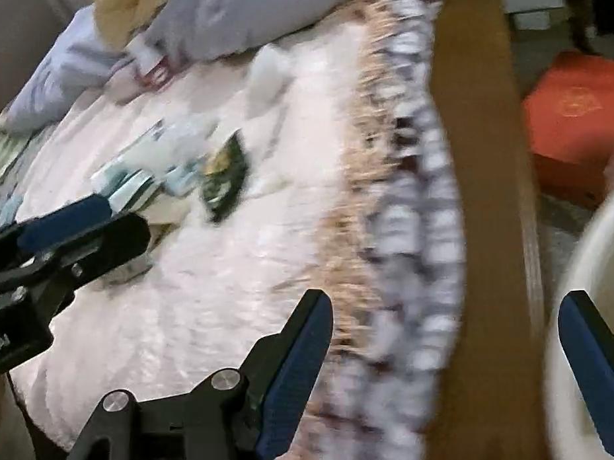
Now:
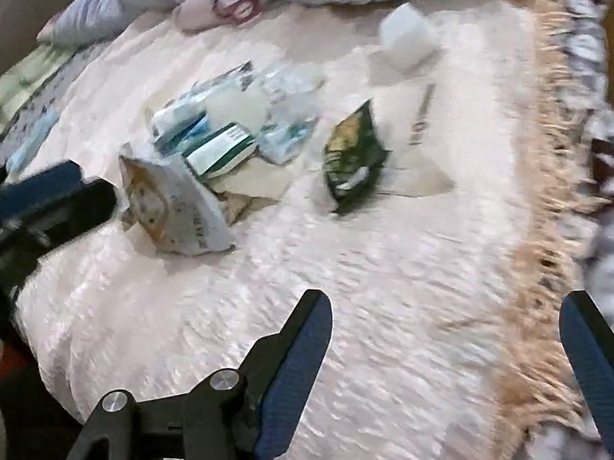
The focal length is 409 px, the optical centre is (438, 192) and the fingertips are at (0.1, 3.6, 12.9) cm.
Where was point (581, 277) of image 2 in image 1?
[369, 230]
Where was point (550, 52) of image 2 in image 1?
[370, 55]
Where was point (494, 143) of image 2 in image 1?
[322, 142]
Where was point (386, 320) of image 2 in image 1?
[242, 293]
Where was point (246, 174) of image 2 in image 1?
[154, 207]
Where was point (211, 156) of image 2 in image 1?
[124, 197]
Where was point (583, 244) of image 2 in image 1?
[372, 203]
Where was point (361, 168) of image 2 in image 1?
[226, 183]
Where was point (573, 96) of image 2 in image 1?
[388, 87]
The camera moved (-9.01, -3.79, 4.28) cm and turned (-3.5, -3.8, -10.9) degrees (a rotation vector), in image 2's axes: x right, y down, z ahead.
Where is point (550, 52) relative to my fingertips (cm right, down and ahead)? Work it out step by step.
Same point in image 1: (370, 55)
Lens distortion: too large to triangulate
Depth by eye ~ 27.5 cm
Right of the camera ~ 8.0 cm
Down from the camera ~ -10.1 cm
From the fingertips = (right, down, depth) - fingertips = (8.0, -10.1, 27.5) - (0.1, 3.6, 12.9) = (7.9, -13.7, 14.6) cm
Between the fingers? no
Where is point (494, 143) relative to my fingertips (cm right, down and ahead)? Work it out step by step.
Same point in image 1: (322, 142)
Lens distortion: small
With the camera's turn undone = (322, 142) rotated by (3.5, 3.8, 10.9) degrees = (363, 99)
Parallax in x = 363 - 494 = -131 px
Pixels from centre = 363 - 438 = -75 px
Depth = (focal length * move right - pixels from centre * move ahead) / parallax = (409 * (-9.01) - (-75) * 4.28) / (-131) = (-3685.09 - (-321)) / (-131) = -3364.09 / (-131) = 25.7 cm
Right of the camera = (x - centre x) * depth / focal length = (494 - 438) * 25.7 / 409 = 3.5 cm
Down from the camera = (y - centre y) * depth / focal length = (143 - 192) * 25.7 / 409 = -3.1 cm
From the fingertips = (right, down, depth) - fingertips = (3.5, -3.1, 25.7) - (0.1, 3.6, 12.9) = (3.4, -6.7, 12.8) cm
Between the fingers? no
